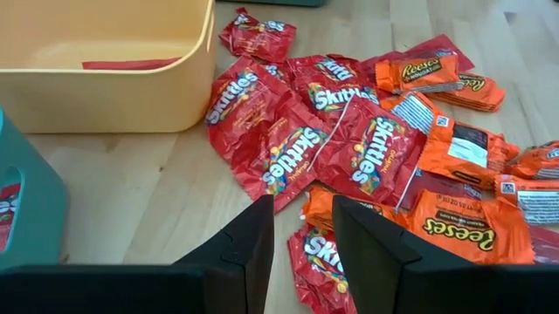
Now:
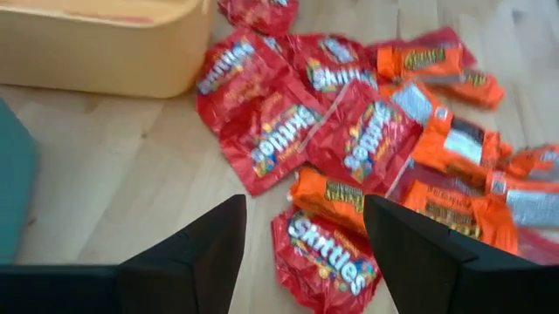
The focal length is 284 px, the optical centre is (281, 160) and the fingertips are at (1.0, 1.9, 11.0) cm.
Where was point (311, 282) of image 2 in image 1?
[330, 298]
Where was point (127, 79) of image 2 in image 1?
[143, 119]
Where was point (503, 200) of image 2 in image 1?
[514, 201]
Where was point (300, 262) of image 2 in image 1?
[319, 278]
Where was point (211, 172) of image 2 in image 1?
[227, 198]
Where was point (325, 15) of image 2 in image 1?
[321, 35]
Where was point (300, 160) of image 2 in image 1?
[309, 179]
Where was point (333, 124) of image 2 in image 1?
[338, 142]
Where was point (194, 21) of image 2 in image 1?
[200, 61]
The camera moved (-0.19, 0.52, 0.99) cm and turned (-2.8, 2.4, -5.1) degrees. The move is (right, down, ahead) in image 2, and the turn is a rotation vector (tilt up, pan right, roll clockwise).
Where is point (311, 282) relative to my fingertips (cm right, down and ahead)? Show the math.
Match in image 1: (330, 298)
Lens distortion: small
With the camera's turn undone = (330, 298) rotated by (2.8, -2.4, 5.1) degrees = (305, 284)
Disparity in x = 305 - 311 = -6 px, too small to triangulate
Estimated depth: about 16.0 cm
Right of the camera = (x - centre x) * depth / focal length = (311 - 281) * 16.0 / 284 = 1.7 cm
Down from the camera = (y - centre y) * depth / focal length = (282 - 160) * 16.0 / 284 = 6.9 cm
From the fingertips = (right, down, depth) - fingertips = (1.7, 6.9, 16.0) - (1.0, 1.9, 11.0) = (0.7, 5.0, 5.0) cm
Would the fingertips close on that exact spot? no
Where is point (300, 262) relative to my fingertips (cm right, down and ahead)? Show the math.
Match in image 1: (319, 278)
Lens distortion: small
With the camera's turn undone = (319, 278) rotated by (2.8, -2.4, 5.1) degrees = (297, 264)
Disparity in x = 297 - 300 = -3 px, too small to triangulate
Estimated depth: about 16.8 cm
Right of the camera = (x - centre x) * depth / focal length = (300 - 281) * 16.8 / 284 = 1.1 cm
Down from the camera = (y - centre y) * depth / focal length = (262 - 160) * 16.8 / 284 = 6.0 cm
From the fingertips = (right, down, depth) - fingertips = (1.1, 6.0, 16.8) - (1.0, 1.9, 11.0) = (0.1, 4.1, 5.8) cm
Would the fingertips close on that exact spot? no
